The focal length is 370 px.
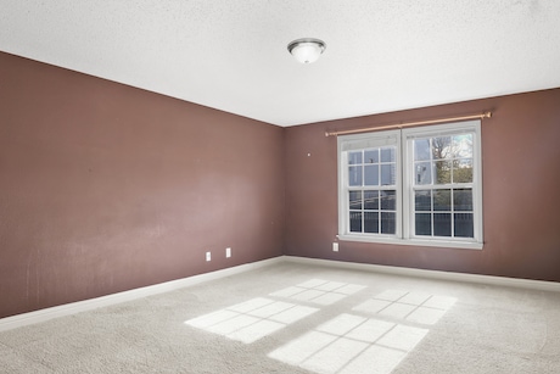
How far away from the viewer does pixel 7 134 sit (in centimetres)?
311

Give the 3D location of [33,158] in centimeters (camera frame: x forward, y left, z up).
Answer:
(327, 222, 25)

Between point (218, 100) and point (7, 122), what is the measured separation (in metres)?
2.33

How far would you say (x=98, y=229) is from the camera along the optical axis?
3748mm

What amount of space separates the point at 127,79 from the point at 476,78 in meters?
3.72

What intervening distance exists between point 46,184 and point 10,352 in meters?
1.45

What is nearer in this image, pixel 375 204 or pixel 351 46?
pixel 351 46

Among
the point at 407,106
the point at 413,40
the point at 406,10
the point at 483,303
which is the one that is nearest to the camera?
the point at 406,10

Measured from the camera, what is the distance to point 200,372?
2309 millimetres

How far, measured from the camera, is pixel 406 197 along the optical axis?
521cm

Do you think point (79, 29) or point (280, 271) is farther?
point (280, 271)

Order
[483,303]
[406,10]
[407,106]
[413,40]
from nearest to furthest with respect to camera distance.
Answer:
[406,10], [413,40], [483,303], [407,106]

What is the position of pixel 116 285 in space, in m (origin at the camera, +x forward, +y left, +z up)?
(3.88, 1.73, -1.04)

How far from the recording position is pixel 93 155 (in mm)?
3730

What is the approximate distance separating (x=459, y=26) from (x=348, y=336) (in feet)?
8.17

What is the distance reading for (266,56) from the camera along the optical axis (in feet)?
10.7

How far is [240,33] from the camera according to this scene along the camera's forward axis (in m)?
2.82

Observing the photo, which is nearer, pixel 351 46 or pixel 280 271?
pixel 351 46

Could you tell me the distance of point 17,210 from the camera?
315 centimetres

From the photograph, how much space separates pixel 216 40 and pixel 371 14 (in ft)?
4.00

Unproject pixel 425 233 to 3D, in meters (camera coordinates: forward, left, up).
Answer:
(5.32, -2.07, -0.66)

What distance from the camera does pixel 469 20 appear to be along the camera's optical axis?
2661 millimetres

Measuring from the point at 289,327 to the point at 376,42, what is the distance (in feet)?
8.07
